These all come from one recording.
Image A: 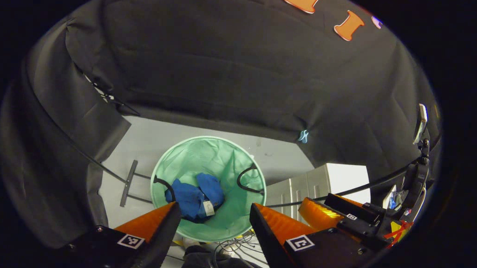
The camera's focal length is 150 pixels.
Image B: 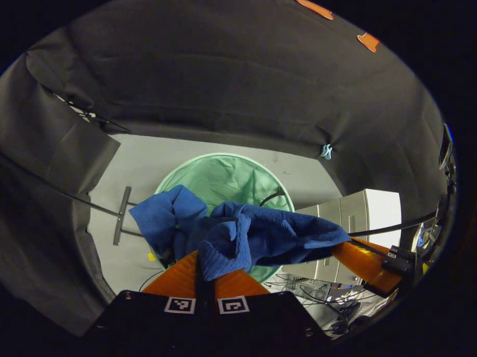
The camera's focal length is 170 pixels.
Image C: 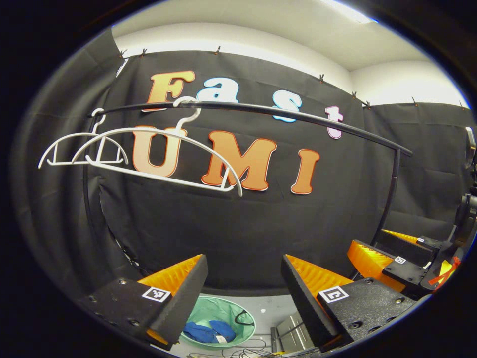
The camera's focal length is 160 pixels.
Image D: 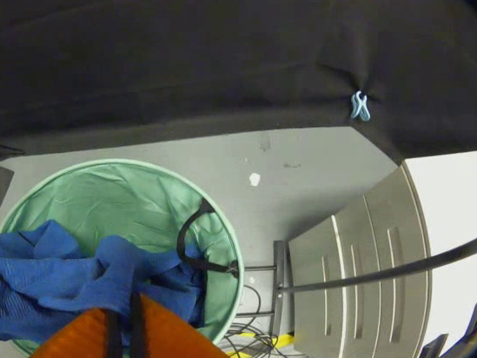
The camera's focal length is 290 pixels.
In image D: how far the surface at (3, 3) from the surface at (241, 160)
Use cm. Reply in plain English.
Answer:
Best guess: 95.3 cm.
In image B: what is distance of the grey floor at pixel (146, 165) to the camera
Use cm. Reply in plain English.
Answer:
About 76.5 cm.
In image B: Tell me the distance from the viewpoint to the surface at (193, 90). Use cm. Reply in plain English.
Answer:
Looks like 57.2 cm.
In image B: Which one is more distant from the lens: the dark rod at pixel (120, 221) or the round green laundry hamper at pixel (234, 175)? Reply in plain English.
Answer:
I'd go with the dark rod.
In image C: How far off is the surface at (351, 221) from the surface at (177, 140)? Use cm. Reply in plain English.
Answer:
Around 117.9 cm.
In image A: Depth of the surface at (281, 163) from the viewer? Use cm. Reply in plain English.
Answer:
About 111.7 cm.
